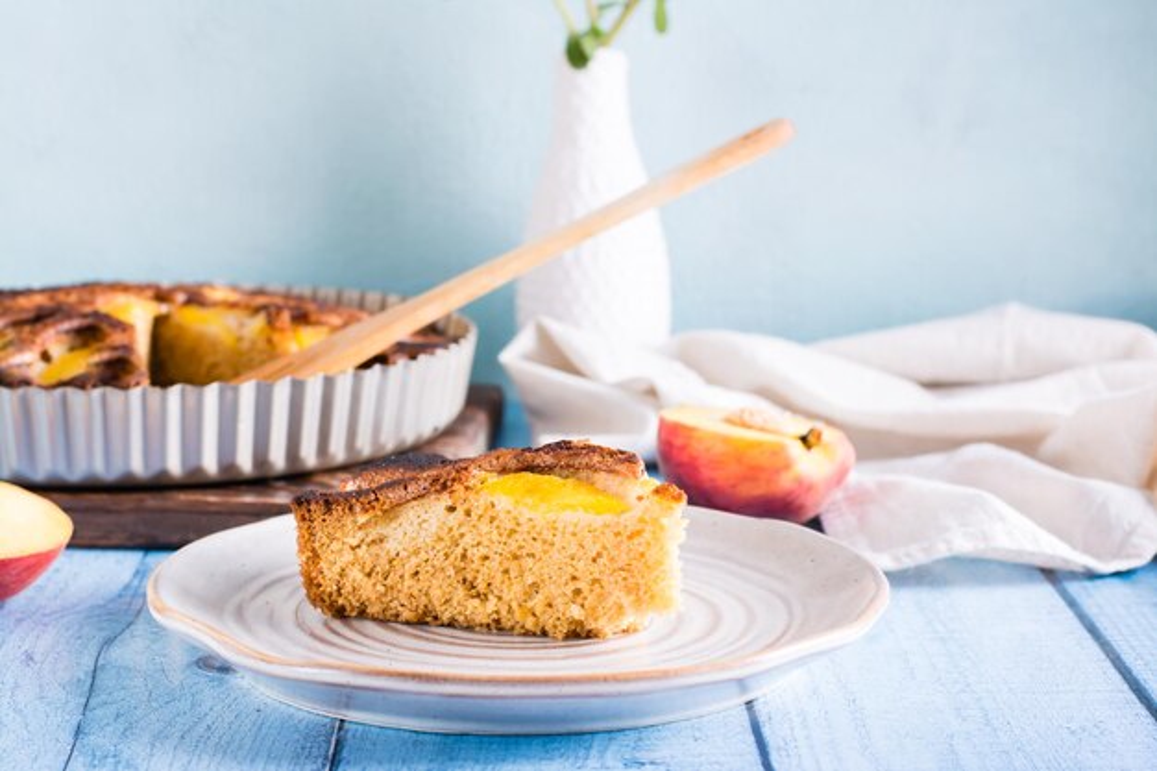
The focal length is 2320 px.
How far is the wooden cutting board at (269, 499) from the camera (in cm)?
80.9
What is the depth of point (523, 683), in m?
0.667
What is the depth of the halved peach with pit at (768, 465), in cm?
83.8
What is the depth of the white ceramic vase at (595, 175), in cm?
102.0
